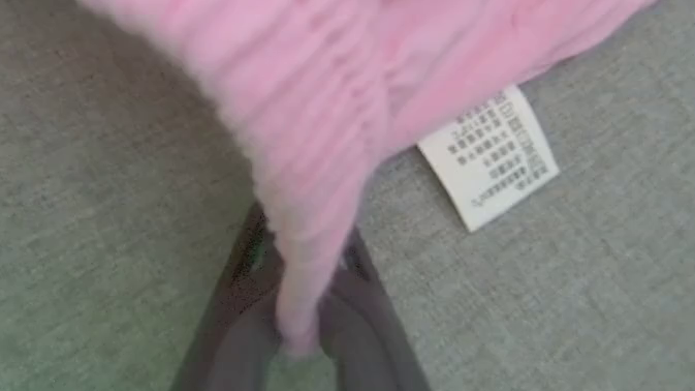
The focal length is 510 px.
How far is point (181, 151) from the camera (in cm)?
10.3
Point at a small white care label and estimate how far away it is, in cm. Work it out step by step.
Pixel: (490, 150)
Endpoints: (465, 112), (519, 200)
Span in pixels = sqrt((519 - 465)^2 + (200 - 112)^2) = 103 px
Physical span: about 2.2 cm
Depth = focal length * physical span / span in pixels = 510 * 2.2 / 103 = 10.9 cm
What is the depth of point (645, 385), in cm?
10.4
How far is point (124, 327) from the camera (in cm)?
9.3
